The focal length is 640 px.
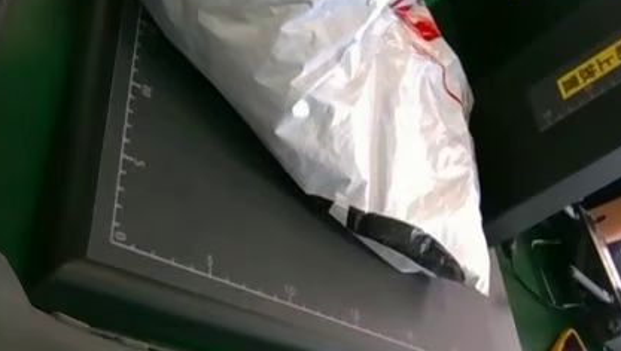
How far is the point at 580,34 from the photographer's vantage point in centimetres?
53.4

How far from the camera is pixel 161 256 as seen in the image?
30.6 centimetres

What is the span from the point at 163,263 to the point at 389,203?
151 millimetres

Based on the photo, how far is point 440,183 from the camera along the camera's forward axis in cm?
41.6

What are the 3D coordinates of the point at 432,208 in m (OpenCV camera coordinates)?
(0.080, 0.022, 0.412)

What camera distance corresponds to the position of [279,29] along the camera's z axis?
0.34 meters

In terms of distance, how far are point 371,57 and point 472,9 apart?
590 millimetres

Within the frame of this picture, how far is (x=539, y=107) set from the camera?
1.760ft

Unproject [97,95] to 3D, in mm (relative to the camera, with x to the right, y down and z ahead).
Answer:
(-103, -38, 340)

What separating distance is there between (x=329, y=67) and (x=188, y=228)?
0.376 feet

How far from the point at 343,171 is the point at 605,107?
0.24 meters

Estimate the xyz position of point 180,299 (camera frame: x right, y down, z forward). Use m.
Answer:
(-0.059, 0.058, 0.302)

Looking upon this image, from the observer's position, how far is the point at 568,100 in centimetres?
51.6

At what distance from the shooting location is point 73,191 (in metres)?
0.30

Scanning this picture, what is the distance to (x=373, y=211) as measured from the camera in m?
0.40

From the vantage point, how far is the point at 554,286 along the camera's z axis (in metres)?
0.70

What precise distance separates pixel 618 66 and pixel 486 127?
12.5cm

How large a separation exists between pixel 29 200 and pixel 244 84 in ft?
0.39
